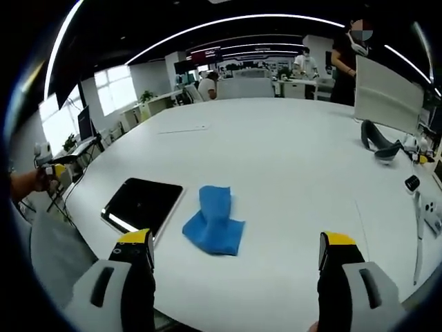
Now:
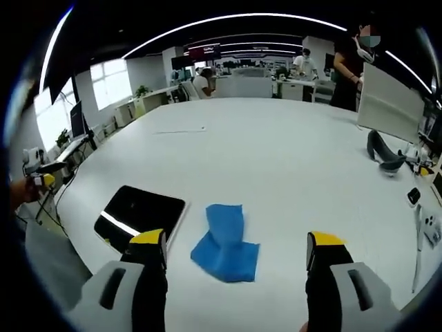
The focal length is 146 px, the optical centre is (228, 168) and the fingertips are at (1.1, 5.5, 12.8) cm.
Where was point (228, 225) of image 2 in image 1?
[216, 204]
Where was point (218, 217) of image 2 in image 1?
[208, 197]
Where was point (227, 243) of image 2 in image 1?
[214, 219]
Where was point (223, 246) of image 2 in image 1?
[209, 222]
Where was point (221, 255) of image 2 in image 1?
[207, 229]
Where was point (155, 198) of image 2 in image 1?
[157, 186]
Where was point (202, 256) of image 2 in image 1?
[192, 231]
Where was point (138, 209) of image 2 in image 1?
[141, 196]
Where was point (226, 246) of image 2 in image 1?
[212, 222]
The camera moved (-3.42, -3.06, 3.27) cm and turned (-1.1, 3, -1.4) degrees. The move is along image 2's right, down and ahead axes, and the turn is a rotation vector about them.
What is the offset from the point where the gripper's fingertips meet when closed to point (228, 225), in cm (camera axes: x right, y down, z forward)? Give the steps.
In image 1: (216, 204)
Lens distortion: too large to triangulate
Depth ≈ 20.3 cm
Right of the camera ≈ -0.1 cm
Down from the camera ≈ 8.4 cm
From the fingertips = (right, down, depth) − fingertips = (-0.1, 8.4, 20.3) − (1.1, 5.5, 12.8) = (-1.2, 2.9, 7.5) cm
Between the fingers? no
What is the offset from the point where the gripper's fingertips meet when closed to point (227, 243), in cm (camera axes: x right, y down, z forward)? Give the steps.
In image 1: (214, 219)
Lens distortion: too large to triangulate
Depth ≈ 18.4 cm
Right of the camera ≈ -0.1 cm
Down from the camera ≈ 10.4 cm
From the fingertips = (right, down, depth) − fingertips = (-0.1, 10.4, 18.4) − (1.1, 5.5, 12.8) = (-1.2, 4.9, 5.6) cm
Between the fingers? no
